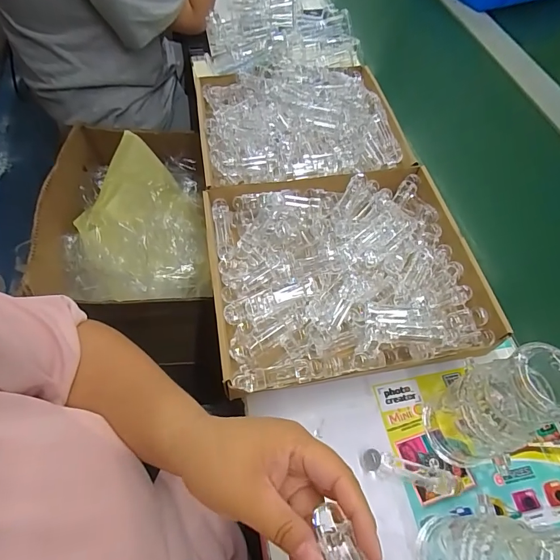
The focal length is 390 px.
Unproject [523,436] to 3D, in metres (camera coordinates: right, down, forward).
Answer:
(0.192, 0.123, 0.309)

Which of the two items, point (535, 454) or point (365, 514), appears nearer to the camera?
point (365, 514)

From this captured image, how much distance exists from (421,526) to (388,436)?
0.275 feet

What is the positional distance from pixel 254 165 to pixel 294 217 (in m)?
0.115

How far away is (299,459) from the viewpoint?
23.2 cm

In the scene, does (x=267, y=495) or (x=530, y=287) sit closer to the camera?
(x=267, y=495)

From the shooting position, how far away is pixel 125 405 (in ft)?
1.018

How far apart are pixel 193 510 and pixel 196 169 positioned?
0.647 meters

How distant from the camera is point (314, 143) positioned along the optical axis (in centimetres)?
59.2

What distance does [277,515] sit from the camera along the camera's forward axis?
0.728 feet

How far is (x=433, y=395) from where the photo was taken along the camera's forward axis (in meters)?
0.444

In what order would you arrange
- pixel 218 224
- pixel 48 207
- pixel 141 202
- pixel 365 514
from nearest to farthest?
pixel 365 514 < pixel 218 224 < pixel 48 207 < pixel 141 202

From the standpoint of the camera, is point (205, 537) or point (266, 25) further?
point (266, 25)

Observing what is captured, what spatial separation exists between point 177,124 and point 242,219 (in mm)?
618

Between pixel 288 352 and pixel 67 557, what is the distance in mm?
262

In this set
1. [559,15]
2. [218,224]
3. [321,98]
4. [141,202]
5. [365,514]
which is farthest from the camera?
[559,15]

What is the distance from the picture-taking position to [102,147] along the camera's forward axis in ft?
2.763

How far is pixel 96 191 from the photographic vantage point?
2.740ft

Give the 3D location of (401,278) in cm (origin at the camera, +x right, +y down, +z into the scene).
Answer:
(14.7, -0.2, 47.4)

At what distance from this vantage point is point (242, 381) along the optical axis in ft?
1.336

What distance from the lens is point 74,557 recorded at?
0.698 feet

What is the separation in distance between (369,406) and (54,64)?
862mm

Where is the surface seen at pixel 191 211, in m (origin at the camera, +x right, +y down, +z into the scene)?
(-0.193, -0.151, 0.854)
